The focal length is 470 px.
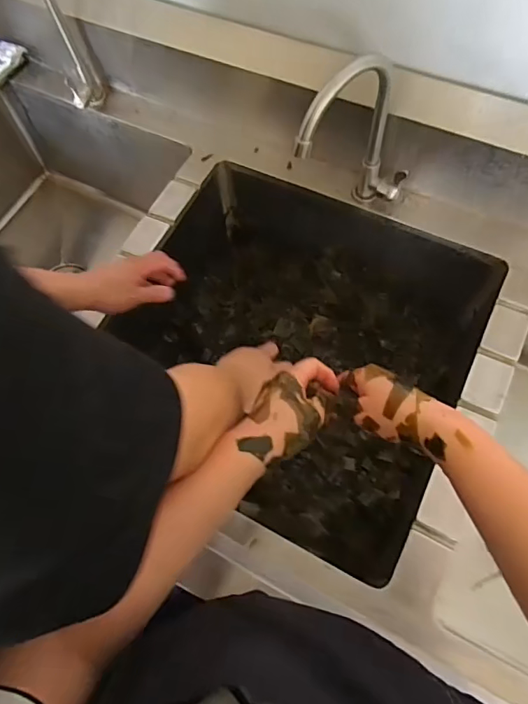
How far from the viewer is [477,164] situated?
0.643 metres

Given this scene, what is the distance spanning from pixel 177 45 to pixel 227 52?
3.27 inches

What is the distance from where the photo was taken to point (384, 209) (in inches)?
29.36

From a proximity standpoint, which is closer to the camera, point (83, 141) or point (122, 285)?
point (122, 285)

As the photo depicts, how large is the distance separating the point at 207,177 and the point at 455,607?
2.576 ft

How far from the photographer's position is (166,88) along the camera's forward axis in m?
0.811

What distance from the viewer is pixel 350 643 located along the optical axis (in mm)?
300

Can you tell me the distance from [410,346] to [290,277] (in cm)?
25.9

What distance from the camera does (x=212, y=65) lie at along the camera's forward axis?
0.767m

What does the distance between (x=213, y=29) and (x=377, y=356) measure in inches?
24.03

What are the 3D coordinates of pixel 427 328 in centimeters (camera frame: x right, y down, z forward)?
(30.8, -4.5, 89.8)

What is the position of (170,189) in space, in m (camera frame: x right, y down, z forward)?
(-0.156, -0.271, 0.780)

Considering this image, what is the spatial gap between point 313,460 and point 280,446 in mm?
390

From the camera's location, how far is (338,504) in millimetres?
725

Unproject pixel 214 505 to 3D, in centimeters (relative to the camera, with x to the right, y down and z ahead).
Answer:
(-3.8, 11.7, 35.9)

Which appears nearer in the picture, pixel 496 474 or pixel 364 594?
pixel 496 474

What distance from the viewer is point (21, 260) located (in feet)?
3.589

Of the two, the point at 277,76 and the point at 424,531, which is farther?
the point at 277,76

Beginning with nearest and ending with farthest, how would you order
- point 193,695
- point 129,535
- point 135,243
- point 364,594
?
point 193,695
point 129,535
point 364,594
point 135,243

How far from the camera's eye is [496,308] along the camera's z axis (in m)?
0.671

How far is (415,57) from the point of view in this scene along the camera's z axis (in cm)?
61.4

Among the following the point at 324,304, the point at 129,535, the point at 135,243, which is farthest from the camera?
the point at 324,304

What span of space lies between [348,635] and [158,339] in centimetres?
67.2
